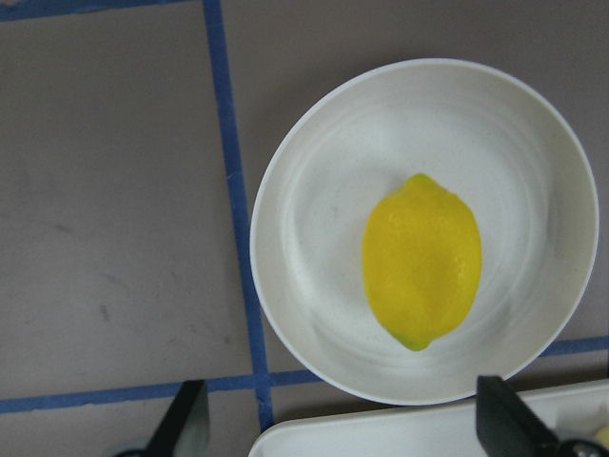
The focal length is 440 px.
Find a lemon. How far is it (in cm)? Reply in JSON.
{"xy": [422, 247], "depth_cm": 21.4}
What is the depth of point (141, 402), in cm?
29.3
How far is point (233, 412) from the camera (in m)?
0.297
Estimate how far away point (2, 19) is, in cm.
24.6
